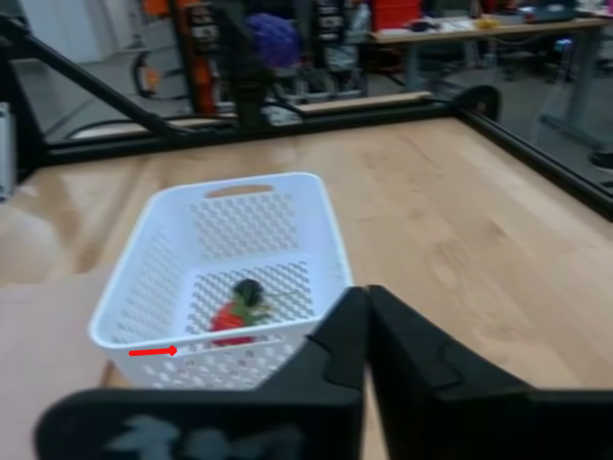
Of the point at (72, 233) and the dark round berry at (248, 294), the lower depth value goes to the dark round berry at (248, 294).
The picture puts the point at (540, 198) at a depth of 49.7 centimeters.
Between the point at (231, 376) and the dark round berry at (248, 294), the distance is 11.3 centimeters.
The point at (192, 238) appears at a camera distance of 41.5 centimeters.
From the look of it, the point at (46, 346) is 36.2 centimeters from the camera.
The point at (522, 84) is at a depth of 426.3 centimeters.
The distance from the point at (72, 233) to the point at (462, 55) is 393.4 centimeters.
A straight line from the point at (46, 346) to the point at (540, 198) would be 55.4 centimeters long.
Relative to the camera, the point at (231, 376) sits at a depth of 26.1 centimeters.
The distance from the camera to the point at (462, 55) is 368.9 centimeters.
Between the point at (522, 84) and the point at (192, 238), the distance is 480.7 centimeters.
